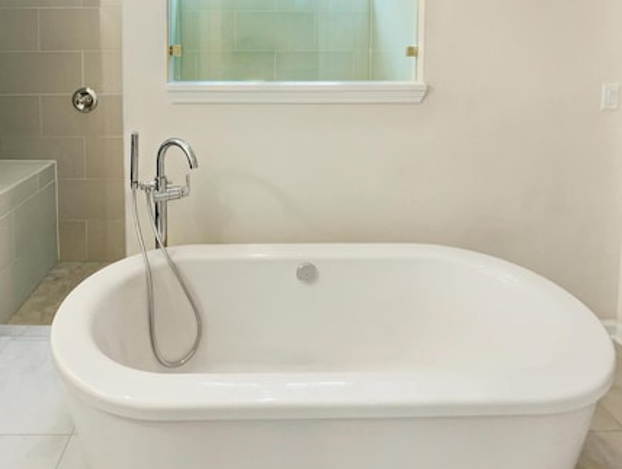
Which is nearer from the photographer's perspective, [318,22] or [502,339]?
[502,339]

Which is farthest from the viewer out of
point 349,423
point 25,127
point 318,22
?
point 25,127

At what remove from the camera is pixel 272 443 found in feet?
6.31

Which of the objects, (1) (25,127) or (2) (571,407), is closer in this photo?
(2) (571,407)

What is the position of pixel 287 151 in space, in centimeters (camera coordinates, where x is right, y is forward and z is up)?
(-10, 367, 33)

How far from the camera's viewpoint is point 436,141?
371cm

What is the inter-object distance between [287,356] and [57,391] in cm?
84

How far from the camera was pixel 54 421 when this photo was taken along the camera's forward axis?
9.89 ft

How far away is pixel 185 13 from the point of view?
3.59 metres

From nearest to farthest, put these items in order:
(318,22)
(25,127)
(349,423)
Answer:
(349,423) → (318,22) → (25,127)

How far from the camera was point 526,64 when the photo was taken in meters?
3.73

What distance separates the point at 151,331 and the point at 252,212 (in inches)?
31.1

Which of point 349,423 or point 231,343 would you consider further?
point 231,343

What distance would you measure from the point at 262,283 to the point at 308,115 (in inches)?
29.7

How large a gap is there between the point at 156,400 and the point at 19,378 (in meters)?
1.71

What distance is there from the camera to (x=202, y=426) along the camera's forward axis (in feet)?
6.20

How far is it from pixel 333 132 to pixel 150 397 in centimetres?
199

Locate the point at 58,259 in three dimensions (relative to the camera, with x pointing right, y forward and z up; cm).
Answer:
(-148, 540, -14)

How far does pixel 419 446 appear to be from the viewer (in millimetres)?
1950

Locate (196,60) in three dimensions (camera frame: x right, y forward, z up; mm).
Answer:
(-441, 3604, 673)

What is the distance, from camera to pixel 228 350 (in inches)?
131

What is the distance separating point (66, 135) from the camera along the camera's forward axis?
5344 mm

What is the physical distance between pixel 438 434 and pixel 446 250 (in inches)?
58.4
